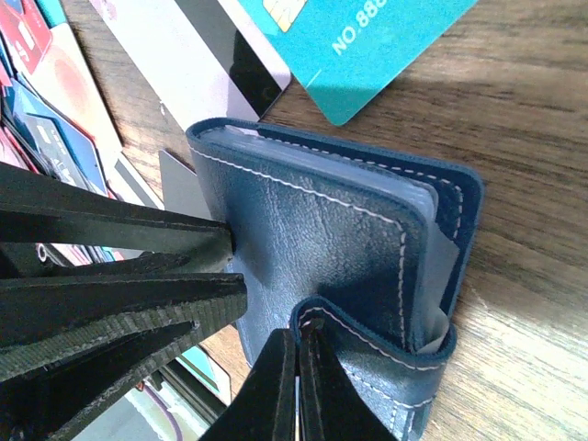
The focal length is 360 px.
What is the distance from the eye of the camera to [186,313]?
0.293 feet

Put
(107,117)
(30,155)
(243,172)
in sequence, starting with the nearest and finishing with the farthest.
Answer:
(243,172) → (107,117) → (30,155)

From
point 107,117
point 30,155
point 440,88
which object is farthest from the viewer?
point 30,155

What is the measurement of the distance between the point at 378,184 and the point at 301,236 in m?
0.024

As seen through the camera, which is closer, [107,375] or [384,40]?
[384,40]

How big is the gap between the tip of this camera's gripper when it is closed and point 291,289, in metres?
0.016

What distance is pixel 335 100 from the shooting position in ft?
0.256

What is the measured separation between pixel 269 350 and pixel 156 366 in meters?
0.042

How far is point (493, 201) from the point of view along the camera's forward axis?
0.226 feet

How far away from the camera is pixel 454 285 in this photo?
0.258 feet

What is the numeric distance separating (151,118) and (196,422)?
369 millimetres

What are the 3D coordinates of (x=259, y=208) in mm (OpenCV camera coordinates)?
(-8, -3, 90)

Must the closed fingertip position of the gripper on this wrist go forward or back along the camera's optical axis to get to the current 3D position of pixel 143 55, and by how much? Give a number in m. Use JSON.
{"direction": "forward", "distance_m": 0.025}

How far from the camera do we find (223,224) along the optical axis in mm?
110

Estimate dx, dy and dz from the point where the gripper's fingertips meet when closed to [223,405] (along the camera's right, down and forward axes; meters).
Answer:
(-0.061, 0.127, 0.215)

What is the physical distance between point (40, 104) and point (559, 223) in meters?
0.246

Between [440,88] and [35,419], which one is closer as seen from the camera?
[440,88]

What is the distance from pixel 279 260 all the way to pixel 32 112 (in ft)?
0.705

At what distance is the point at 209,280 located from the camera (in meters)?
0.093

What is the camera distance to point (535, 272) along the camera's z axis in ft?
0.231

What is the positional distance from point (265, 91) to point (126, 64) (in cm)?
7.0

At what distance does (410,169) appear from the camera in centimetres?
7.3

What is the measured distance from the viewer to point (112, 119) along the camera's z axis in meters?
0.160

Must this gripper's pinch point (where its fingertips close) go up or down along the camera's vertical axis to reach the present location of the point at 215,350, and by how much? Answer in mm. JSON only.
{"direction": "down", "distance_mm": 51}

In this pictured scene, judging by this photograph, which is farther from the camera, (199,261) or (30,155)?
(30,155)

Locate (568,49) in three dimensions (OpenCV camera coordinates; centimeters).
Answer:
(4.0, -2.5, 5.1)

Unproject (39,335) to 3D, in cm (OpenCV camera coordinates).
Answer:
(-4.7, 2.2, 6.6)
